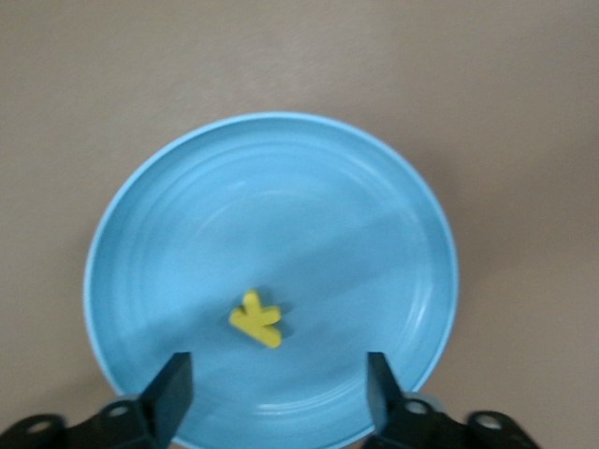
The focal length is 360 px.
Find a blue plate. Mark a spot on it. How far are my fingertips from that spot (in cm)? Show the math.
Where the fingertips would meet: pixel (279, 365), depth ≈ 16.4 cm
Blue plate: pixel (187, 187), depth ≈ 19.0 cm
Forward = object depth - fingertip depth = 19.0 - 16.4 = 2.6 cm
Right of the fingertips ≈ -5.0 cm
Down from the fingertips ≈ -8.4 cm
Straight-line distance = sqrt(forward^2 + right^2 + down^2) = sqrt(2.6^2 + (-5.0)^2 + (-8.4)^2) = 10.1 cm
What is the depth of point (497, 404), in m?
0.253
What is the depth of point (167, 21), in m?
0.183
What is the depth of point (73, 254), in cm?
19.8
